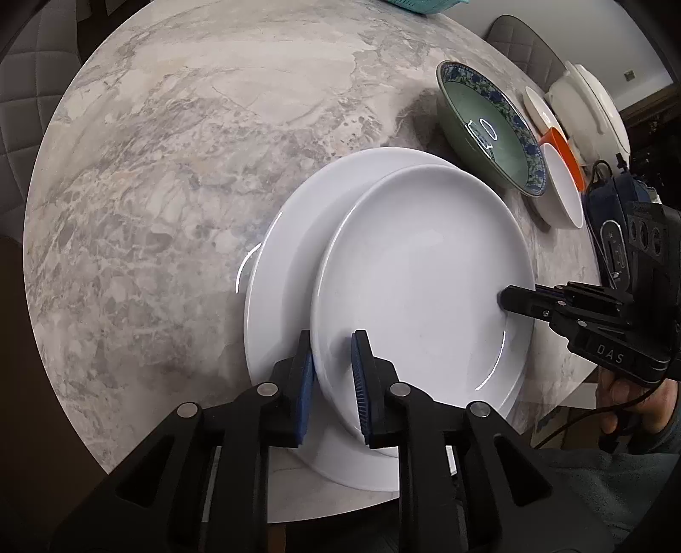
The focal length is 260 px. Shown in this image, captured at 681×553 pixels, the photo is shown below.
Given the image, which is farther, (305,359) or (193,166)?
(193,166)

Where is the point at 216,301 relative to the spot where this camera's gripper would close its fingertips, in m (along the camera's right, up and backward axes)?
(-0.066, 0.021, -0.004)

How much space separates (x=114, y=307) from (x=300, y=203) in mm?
127

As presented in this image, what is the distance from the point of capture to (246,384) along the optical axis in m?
0.132

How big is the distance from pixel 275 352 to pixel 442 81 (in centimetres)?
22.7

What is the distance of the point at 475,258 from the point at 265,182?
0.525ft

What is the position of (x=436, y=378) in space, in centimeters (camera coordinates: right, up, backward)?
(6.6, -6.7, -15.5)

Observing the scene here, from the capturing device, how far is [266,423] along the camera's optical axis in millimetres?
68

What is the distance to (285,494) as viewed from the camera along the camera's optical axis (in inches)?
4.97

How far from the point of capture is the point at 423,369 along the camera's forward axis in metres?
0.153

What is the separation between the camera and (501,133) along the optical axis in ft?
0.724

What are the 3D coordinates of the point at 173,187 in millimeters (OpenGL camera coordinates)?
(-101, 56, -134)

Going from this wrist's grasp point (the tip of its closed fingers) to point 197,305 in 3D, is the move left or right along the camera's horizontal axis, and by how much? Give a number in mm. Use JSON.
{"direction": "left", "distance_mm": 77}

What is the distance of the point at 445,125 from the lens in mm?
183

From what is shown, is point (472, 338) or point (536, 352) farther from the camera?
point (536, 352)

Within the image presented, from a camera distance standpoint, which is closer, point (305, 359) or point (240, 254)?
point (305, 359)

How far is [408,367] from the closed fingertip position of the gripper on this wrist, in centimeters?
5.3

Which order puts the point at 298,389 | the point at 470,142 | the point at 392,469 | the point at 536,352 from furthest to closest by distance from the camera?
the point at 536,352, the point at 470,142, the point at 392,469, the point at 298,389

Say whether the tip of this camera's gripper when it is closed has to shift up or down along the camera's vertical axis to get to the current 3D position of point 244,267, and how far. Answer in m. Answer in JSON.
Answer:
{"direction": "up", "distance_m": 0.040}

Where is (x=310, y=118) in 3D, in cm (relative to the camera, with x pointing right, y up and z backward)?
(-1.9, 11.8, -17.0)

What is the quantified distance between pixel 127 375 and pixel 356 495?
0.567ft

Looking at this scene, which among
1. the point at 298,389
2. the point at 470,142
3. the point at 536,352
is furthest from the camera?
the point at 536,352

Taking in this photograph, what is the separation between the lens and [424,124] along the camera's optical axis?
0.206 meters

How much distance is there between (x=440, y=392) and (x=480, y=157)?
0.581 feet

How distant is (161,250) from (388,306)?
13.8 cm

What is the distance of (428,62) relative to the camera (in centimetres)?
23.9

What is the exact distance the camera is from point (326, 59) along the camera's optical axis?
187 mm
